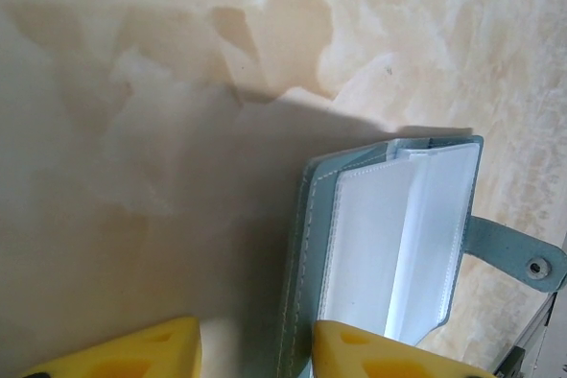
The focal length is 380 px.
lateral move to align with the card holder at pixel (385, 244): 4.4cm to the right.
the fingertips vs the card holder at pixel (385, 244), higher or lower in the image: Lower.
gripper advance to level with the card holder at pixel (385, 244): 4.1cm.
